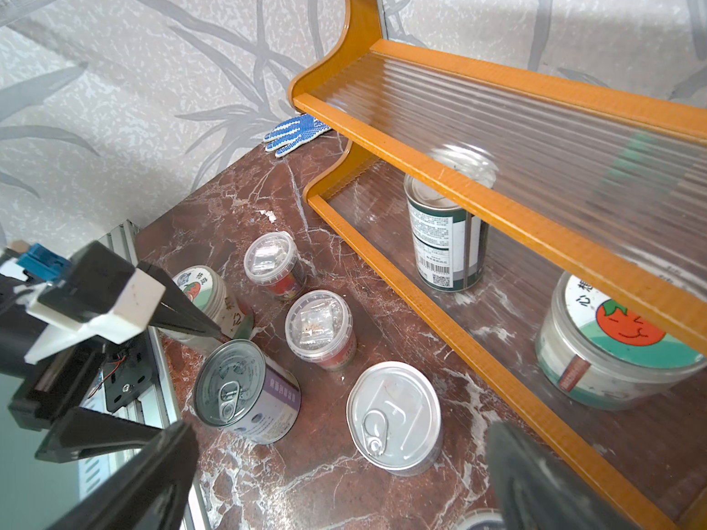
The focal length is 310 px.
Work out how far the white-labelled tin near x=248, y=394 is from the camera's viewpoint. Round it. 28 cm.
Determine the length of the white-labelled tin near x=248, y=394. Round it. 11 cm.
